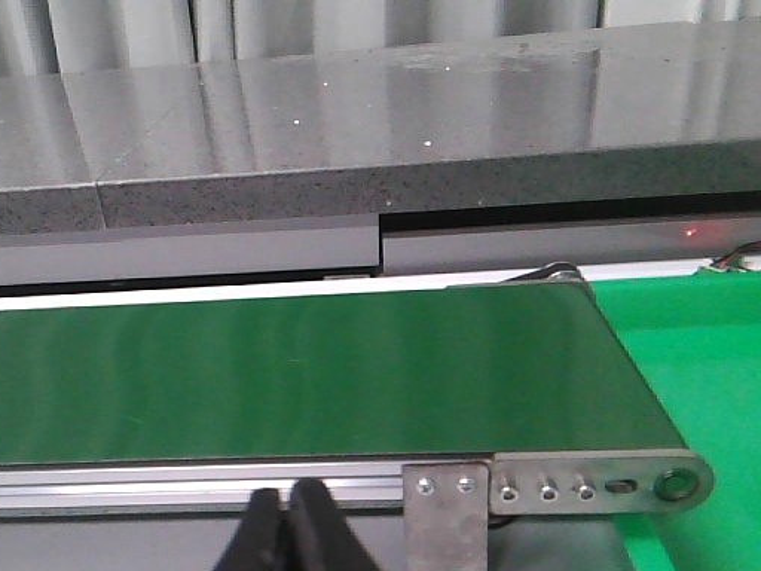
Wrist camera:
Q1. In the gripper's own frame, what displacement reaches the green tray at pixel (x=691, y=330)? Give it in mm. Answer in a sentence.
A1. The fingertips will meet the green tray at pixel (x=691, y=330) after a gripper-frame move of 257 millimeters to the right, 86 millimeters down and 336 millimeters forward.

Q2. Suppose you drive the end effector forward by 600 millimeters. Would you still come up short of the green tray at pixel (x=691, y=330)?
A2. No.

